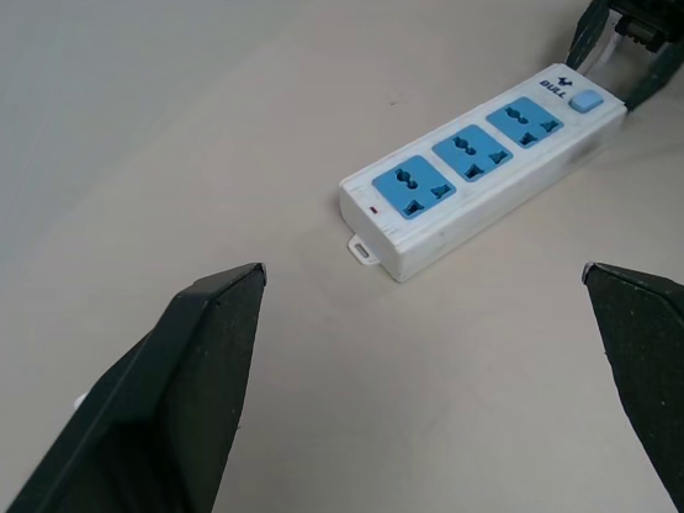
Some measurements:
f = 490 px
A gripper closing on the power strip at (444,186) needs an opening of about 6 cm.
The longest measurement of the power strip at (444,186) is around 18 cm.
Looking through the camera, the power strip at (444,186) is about 25 cm away.
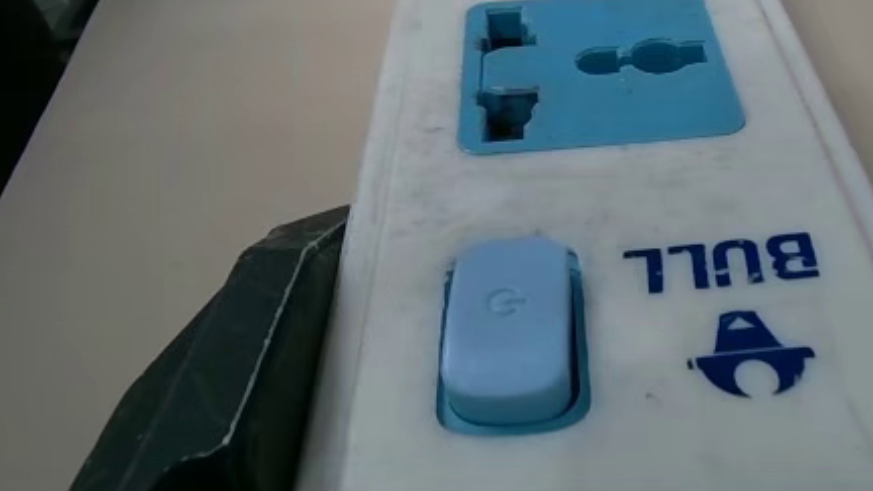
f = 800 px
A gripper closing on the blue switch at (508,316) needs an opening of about 1 cm.
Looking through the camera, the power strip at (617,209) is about 8 cm away.
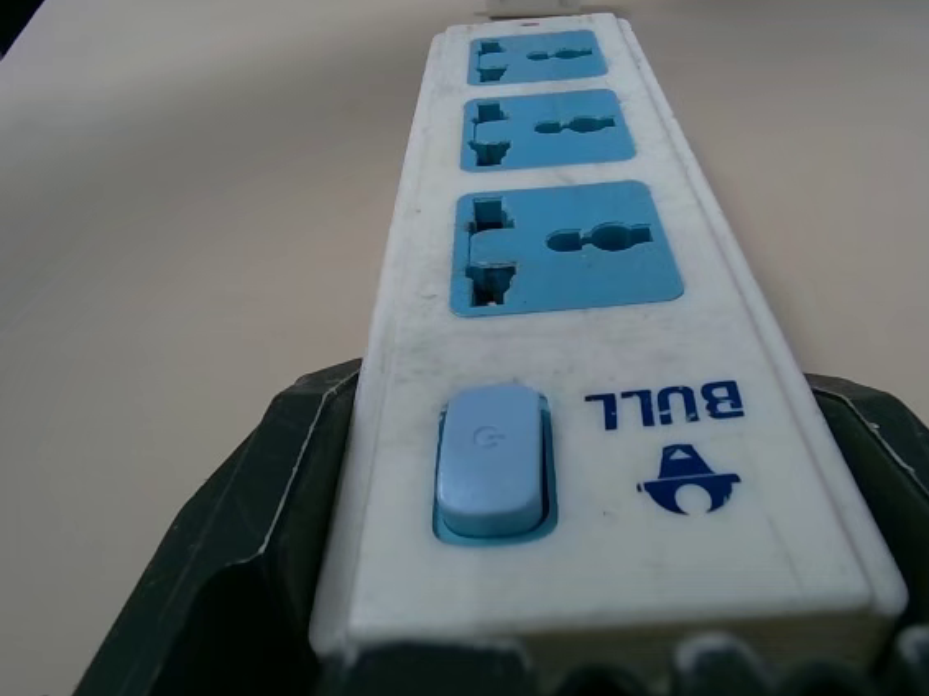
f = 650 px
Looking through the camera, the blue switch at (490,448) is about 7 cm away.
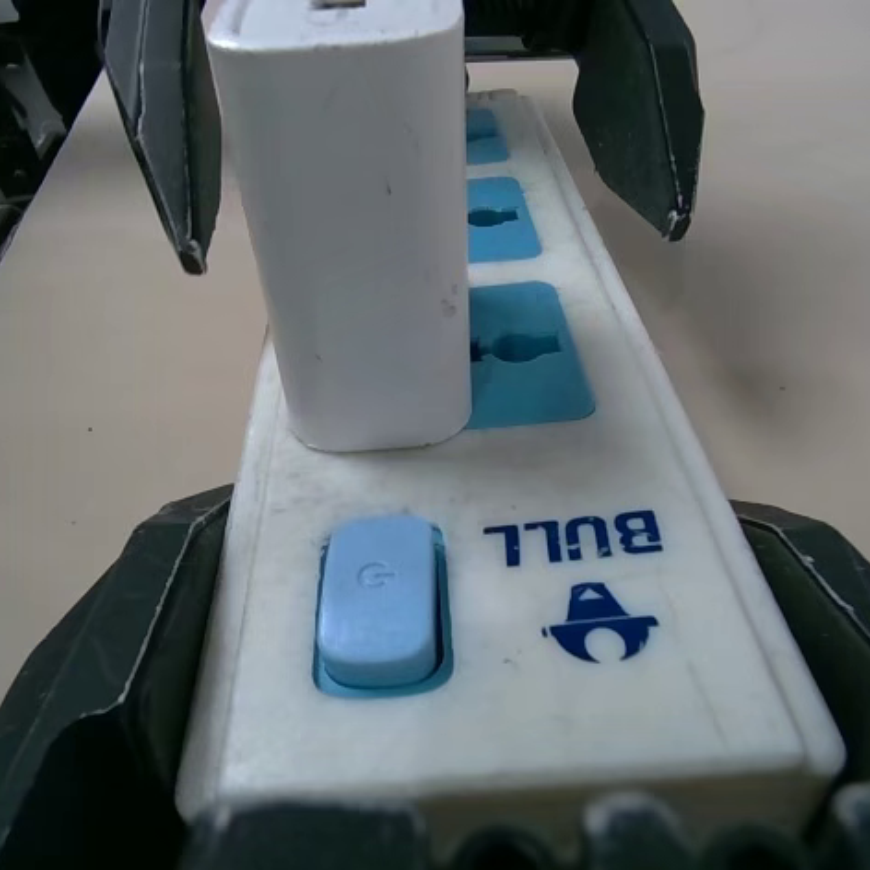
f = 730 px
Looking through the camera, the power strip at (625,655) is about 7 cm away.
